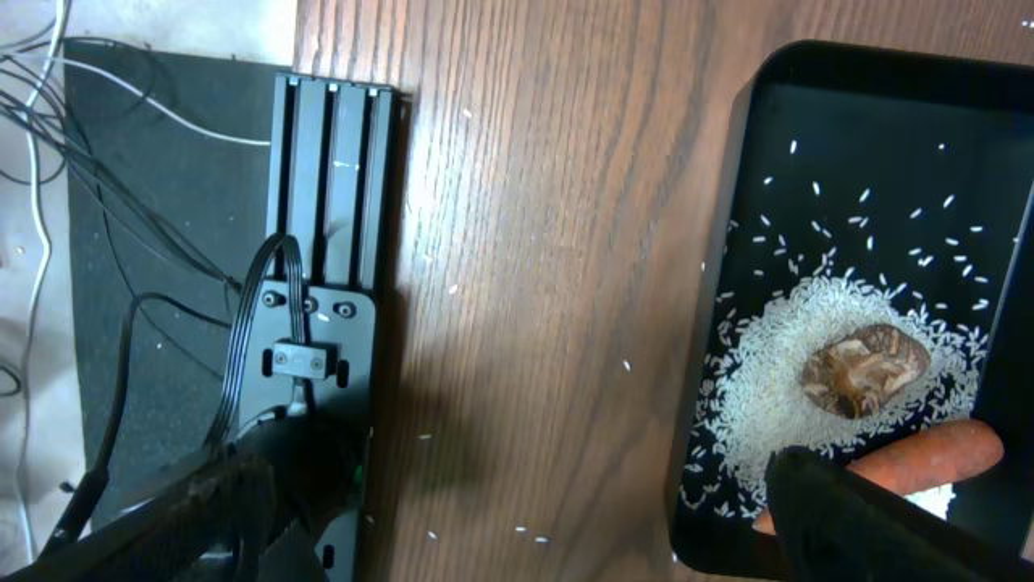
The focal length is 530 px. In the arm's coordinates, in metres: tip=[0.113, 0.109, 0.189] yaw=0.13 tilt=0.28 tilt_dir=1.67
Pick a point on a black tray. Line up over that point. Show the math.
Black tray: pixel (910, 123)
Where the gripper would land: (517, 289)
Gap right in the image ≈ 0.205 m
Gap up in the image ≈ 0.090 m
Image right, in the arm's axes = (cos(yaw), sin(yaw)) = (cos(0.13), sin(0.13)) = (0.992, 0.130)
Image up, in the arm's axes = (-sin(yaw), cos(yaw)) = (-0.130, 0.992)
Move = gap right × image right + gap up × image up = 0.205 × (0.992, 0.130) + 0.090 × (-0.130, 0.992) = (0.192, 0.116) m
New position = tip + move = (0.113, 0.109) + (0.192, 0.116) = (0.305, 0.225) m
Length of the move = √(0.192² + 0.116²) = 0.224 m
Lined up already (within 0.02 m)? 0.224 ≥ 0.02, so no
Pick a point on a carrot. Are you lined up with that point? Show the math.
Carrot: pixel (954, 451)
Where the gripper would land: (517, 289)
Gap right in the image ≈ 0.233 m
Gap up in the image ≈ -0.081 m
Image right, in the arm's axes = (cos(yaw), sin(yaw)) = (cos(0.13), sin(0.13)) = (0.992, 0.130)
Image up, in the arm's axes = (-sin(yaw), cos(yaw)) = (-0.130, 0.992)
Move = gap right × image right + gap up × image up = 0.233 × (0.992, 0.130) + (-0.081) × (-0.130, 0.992) = (0.242, -0.050) m
New position = tip + move = (0.113, 0.109) + (0.242, -0.050) = (0.355, 0.059) m
Length of the move = √(0.242² + (-0.050)²) = 0.247 m
Lined up (within 0.02 m)? 0.247 ≥ 0.02, so no
